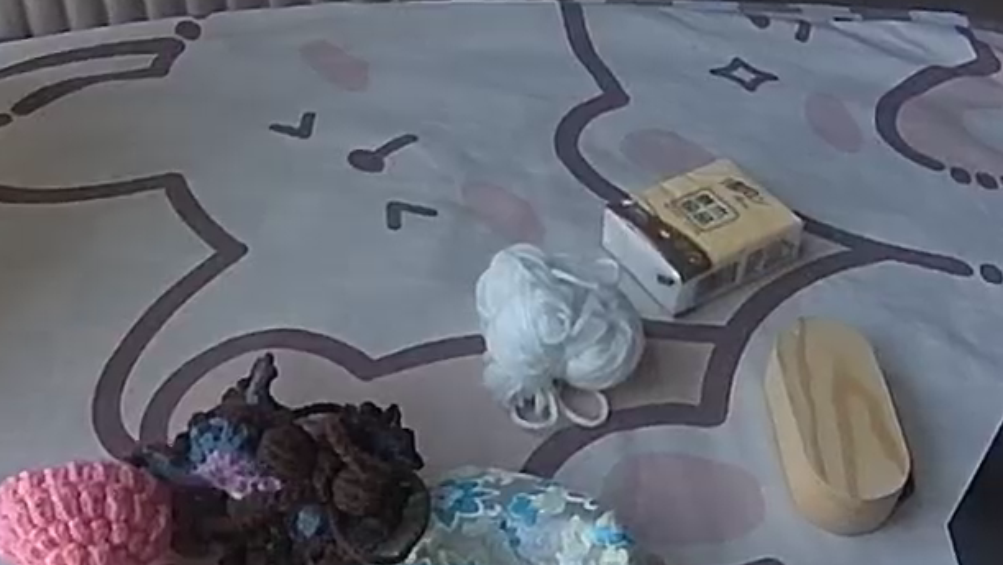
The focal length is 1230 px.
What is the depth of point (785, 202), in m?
0.553
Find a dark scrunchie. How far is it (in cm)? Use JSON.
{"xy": [301, 485], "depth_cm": 40.1}
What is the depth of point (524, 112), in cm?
60.8
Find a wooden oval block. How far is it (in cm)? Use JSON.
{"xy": [838, 427], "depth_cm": 43.6}
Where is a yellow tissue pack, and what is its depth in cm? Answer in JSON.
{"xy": [711, 230], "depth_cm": 50.5}
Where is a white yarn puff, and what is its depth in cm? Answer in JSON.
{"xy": [555, 321], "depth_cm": 45.3}
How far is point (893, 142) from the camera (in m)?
0.585
